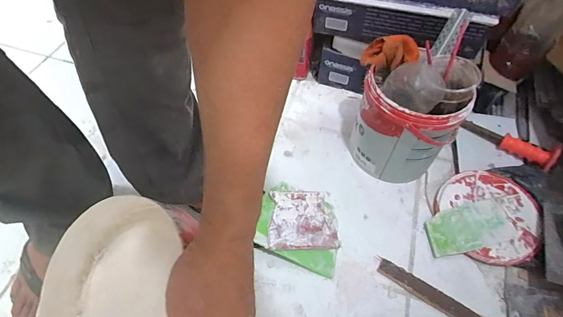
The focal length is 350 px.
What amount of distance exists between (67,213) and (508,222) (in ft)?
2.382

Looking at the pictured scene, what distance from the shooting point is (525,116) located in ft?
2.532

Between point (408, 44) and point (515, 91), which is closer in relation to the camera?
point (408, 44)

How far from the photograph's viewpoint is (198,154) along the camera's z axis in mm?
571

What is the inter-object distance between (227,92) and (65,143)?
36.1 centimetres

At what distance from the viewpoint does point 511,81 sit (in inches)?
30.31

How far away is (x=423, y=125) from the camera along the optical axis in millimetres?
558

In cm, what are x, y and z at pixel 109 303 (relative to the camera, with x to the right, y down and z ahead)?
(-17.8, 14.9, 36.5)

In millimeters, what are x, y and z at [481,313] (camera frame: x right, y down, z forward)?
(313, 243, 554)

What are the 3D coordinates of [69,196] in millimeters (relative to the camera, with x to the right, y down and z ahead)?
(-294, 53, 492)

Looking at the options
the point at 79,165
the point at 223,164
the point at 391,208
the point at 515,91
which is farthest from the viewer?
the point at 515,91

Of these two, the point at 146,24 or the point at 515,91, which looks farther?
the point at 515,91

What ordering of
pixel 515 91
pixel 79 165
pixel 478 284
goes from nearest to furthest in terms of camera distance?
pixel 79 165 < pixel 478 284 < pixel 515 91

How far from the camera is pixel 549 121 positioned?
0.733 meters

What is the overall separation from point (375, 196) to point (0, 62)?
61.0 centimetres

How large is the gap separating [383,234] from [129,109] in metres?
0.464

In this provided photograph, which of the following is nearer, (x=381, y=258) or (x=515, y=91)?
(x=381, y=258)

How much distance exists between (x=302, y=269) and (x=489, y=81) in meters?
0.607

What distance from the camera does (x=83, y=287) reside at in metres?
0.388

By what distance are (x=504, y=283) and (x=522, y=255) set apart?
6.0 cm

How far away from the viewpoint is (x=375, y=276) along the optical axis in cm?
58.5

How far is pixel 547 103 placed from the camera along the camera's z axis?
2.368 ft

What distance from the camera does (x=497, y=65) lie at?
764 millimetres
